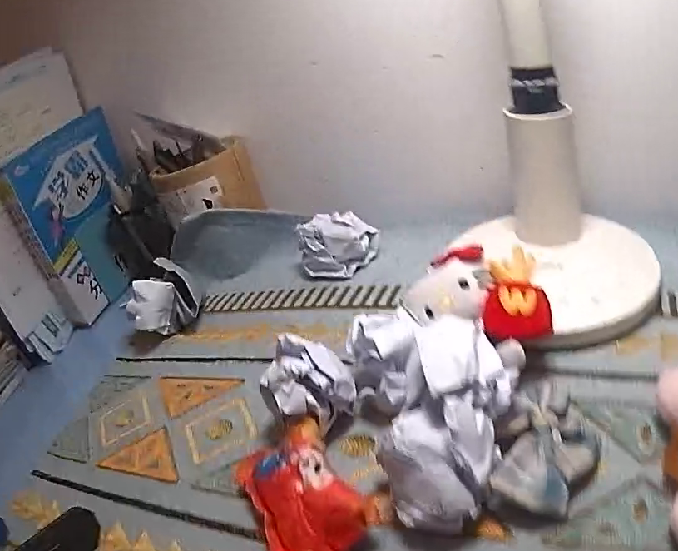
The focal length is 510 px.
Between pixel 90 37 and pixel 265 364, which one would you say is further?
pixel 90 37

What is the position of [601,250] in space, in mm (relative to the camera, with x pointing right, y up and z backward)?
(177, 26, -324)

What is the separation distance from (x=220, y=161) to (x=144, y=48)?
174 mm

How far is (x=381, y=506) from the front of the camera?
222mm

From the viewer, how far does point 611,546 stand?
0.549 ft

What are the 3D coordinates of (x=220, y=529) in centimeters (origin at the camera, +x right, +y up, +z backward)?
(-6.6, -12.7, -23.8)

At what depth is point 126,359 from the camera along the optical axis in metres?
0.424

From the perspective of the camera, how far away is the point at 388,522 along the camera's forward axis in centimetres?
21.4

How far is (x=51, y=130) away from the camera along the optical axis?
0.500 meters

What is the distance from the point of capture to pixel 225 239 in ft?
1.519

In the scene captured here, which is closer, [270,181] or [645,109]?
[645,109]

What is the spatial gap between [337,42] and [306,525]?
366 mm

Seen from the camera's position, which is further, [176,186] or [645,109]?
[176,186]

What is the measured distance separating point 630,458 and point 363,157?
0.334m

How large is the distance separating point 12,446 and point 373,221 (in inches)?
15.41

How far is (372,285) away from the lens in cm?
39.2

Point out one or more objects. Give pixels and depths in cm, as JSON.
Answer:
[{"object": "red plush", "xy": [307, 509], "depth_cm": 20.6}, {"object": "white desk lamp", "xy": [573, 276], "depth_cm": 30.6}]

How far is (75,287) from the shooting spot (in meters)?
0.503
